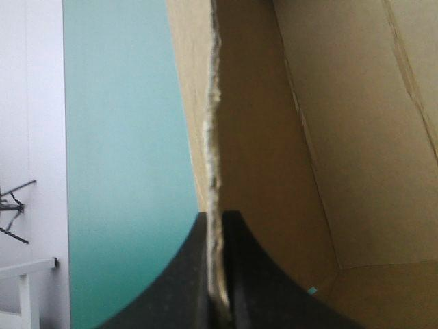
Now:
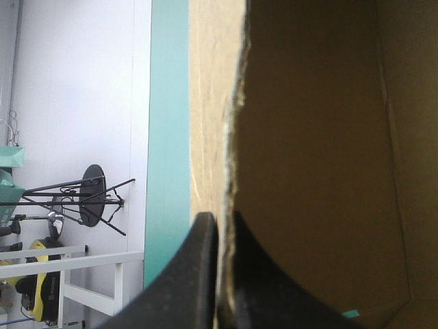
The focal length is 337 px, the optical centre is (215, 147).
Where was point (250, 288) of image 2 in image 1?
on the gripper
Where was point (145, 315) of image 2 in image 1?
on the gripper
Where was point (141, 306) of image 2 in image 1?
on the gripper
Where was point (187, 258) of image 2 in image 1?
on the gripper
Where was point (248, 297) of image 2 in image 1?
on the gripper
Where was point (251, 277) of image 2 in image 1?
on the gripper
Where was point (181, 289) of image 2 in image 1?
on the gripper
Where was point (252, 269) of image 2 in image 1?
on the gripper
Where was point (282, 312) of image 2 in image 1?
on the gripper
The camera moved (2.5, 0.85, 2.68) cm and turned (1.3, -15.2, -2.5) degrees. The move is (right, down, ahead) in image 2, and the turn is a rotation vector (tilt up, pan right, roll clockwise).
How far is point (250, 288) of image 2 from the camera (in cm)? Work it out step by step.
In image 1: it moves with the camera, so can't triangulate
Depth by eye ≈ 7.2 cm
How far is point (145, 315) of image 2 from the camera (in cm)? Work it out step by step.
In image 1: it moves with the camera, so can't triangulate
Depth by eye ≈ 6.2 cm
